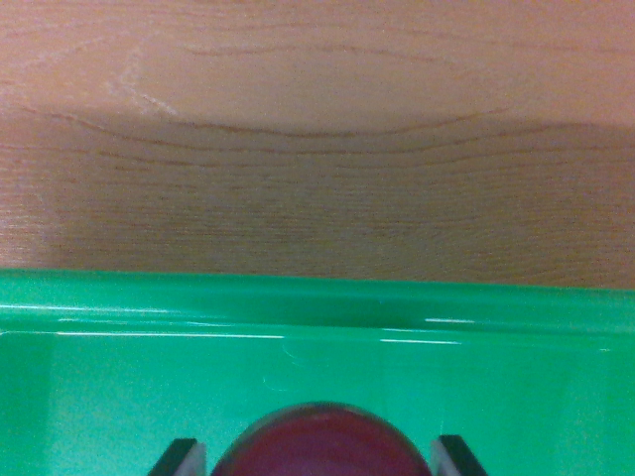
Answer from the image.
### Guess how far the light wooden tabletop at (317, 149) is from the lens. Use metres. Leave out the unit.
0.296

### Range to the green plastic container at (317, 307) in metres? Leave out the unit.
0.168

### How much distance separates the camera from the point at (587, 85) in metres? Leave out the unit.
0.299

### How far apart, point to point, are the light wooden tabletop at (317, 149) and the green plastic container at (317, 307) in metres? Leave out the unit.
0.143

